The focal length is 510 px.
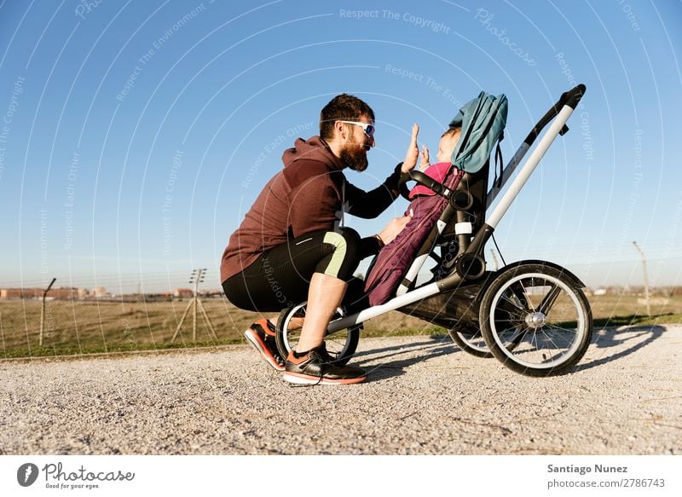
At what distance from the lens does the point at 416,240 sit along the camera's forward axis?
3592 millimetres

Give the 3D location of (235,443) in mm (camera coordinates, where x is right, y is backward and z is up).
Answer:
(-454, -2217, -841)

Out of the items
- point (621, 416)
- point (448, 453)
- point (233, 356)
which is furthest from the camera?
point (233, 356)

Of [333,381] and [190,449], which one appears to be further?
[333,381]

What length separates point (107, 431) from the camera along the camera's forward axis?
2.42 metres

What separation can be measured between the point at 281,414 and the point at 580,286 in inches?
84.0

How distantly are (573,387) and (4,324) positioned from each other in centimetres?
1072

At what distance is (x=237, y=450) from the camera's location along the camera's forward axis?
214 centimetres

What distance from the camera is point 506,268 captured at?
3473 millimetres

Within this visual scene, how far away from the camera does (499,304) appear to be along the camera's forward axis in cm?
358

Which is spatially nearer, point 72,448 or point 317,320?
point 72,448

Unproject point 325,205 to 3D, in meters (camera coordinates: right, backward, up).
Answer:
(-0.10, -3.38, 0.29)

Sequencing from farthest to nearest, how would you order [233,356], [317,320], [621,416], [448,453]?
[233,356], [317,320], [621,416], [448,453]

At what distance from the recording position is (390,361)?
14.6 ft

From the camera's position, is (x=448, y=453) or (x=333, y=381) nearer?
(x=448, y=453)

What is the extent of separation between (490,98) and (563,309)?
152 cm

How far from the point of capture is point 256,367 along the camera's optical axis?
4285 mm

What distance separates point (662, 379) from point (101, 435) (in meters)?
3.30

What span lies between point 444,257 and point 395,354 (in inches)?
53.5

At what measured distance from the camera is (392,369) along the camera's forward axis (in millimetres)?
4000

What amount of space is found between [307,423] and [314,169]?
1.64m

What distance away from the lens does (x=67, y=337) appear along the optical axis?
1187 centimetres

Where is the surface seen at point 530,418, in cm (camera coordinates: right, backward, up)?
(91, -246, -81)
